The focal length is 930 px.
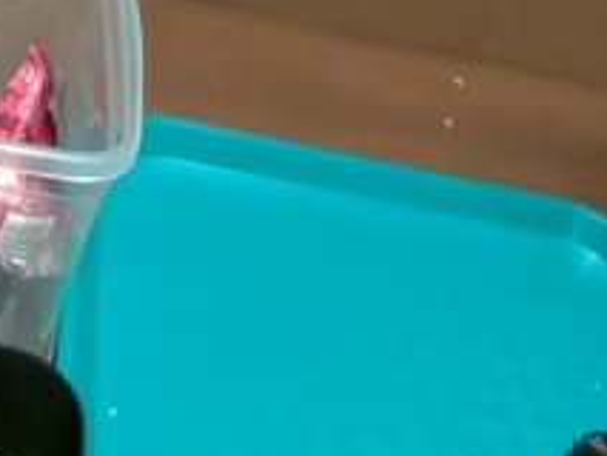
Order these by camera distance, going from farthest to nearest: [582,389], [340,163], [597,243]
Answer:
[597,243] → [340,163] → [582,389]

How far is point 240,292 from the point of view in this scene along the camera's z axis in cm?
38.9

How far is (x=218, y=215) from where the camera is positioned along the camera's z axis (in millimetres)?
424

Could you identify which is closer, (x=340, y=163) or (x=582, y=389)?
(x=582, y=389)

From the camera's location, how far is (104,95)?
307mm

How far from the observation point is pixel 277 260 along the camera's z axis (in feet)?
1.355

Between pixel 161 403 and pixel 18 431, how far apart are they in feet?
0.210

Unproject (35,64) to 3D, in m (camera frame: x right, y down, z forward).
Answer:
(-0.110, -0.067, 0.367)

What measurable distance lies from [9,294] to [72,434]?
0.160ft

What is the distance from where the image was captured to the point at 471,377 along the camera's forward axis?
39.9 cm

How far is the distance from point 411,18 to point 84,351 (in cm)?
41.4

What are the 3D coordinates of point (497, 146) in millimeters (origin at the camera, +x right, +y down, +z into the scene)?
(113, -50, 589)

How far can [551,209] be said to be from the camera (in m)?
0.516

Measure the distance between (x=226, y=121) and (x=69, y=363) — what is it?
21.4 cm

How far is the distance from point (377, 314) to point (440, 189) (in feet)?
0.350

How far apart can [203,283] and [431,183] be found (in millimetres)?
157

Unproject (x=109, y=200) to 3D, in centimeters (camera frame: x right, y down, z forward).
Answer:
(-8.5, -1.2, 40.1)

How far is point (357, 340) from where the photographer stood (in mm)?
391

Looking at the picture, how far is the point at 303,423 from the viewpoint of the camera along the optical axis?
34.5cm

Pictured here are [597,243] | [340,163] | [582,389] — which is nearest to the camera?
[582,389]

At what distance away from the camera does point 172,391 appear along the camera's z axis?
331 mm
